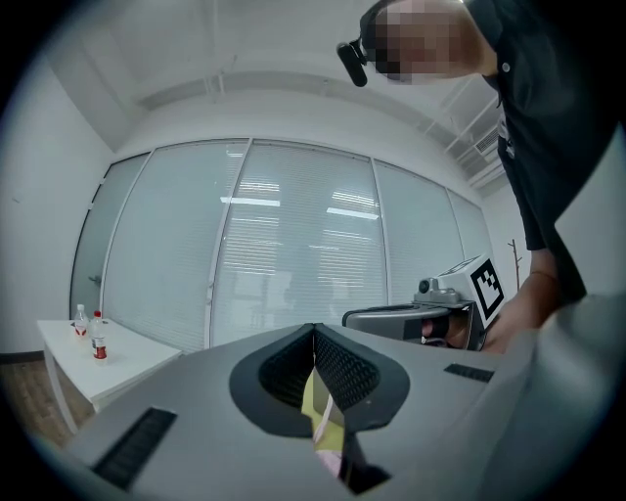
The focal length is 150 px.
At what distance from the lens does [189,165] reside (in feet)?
3.02

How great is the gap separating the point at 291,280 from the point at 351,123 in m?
1.79

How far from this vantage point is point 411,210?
116.2cm

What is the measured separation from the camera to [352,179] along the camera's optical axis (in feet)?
3.70

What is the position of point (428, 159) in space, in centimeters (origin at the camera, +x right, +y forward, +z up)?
(155.2, 149.0, 121.3)

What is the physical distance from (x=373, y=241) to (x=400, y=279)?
1.129 ft

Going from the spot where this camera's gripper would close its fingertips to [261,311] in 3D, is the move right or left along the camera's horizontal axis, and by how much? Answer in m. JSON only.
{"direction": "left", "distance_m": 0.294}

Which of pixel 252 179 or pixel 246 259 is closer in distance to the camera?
pixel 246 259

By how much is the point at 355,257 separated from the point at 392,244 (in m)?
0.34

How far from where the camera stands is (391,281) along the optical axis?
37.40 inches

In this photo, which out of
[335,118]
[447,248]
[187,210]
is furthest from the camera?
[335,118]

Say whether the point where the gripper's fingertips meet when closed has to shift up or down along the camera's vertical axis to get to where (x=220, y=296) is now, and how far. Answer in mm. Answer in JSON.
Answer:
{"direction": "down", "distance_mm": 213}

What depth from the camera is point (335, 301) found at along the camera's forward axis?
85.7 cm

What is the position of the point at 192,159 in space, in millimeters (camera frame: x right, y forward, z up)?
(-1026, 938, 776)

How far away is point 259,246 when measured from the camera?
34.12 inches

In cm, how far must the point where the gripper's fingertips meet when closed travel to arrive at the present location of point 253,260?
81.1

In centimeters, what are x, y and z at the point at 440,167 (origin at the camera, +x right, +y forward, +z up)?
(178.2, 151.6, 115.6)

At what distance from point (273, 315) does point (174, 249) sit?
772mm

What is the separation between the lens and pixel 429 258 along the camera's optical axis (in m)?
1.07

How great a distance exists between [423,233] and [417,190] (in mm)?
491

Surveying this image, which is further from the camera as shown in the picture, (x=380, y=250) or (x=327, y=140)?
(x=327, y=140)

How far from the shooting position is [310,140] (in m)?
1.15

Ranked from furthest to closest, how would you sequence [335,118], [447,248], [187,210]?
[335,118], [447,248], [187,210]

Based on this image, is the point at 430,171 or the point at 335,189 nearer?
the point at 335,189

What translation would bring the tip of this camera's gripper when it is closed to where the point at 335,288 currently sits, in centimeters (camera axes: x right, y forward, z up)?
(12.8, 76.8, -17.5)

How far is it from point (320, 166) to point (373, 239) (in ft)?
2.33

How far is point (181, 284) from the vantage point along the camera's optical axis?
2.348ft
